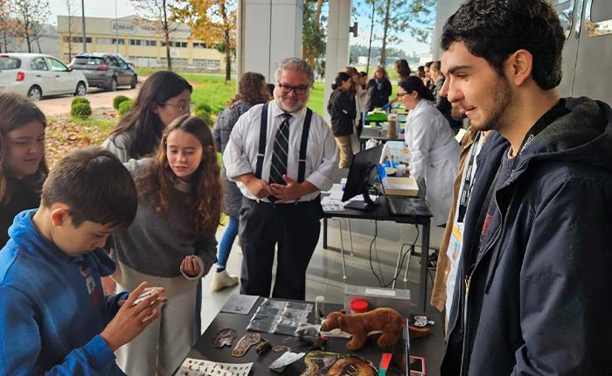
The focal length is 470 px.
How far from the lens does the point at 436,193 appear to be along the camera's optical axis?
385 centimetres

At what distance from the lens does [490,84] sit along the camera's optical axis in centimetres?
100

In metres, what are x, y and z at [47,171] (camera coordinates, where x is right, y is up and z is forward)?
(-0.95, 0.06, 1.74)

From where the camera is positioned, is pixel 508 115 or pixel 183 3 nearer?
pixel 508 115

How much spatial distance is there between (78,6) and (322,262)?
276cm

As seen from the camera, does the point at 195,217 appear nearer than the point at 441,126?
Yes

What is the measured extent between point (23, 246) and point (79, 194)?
0.58 ft

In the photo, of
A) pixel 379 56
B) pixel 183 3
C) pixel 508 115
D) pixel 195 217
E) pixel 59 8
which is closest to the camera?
pixel 508 115

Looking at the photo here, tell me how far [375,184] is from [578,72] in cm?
158

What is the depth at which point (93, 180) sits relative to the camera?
1.18 metres

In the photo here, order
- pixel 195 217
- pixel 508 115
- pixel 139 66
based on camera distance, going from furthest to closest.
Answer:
pixel 139 66 > pixel 195 217 > pixel 508 115

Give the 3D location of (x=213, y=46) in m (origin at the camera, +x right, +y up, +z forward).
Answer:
(-1.01, 1.55, 5.21)

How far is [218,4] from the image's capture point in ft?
17.0

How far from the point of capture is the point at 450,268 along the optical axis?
7.17 ft

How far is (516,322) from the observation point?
0.91m

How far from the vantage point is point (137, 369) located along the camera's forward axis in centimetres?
189

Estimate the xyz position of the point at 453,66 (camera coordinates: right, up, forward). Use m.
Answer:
(0.33, 0.27, 1.05)

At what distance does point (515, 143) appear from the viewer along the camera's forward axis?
3.47 feet

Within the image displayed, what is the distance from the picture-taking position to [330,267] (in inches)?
165

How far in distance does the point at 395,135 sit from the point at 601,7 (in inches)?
182

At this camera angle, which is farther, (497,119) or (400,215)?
(400,215)

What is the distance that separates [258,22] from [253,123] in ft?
11.0

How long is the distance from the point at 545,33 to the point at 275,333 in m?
1.19
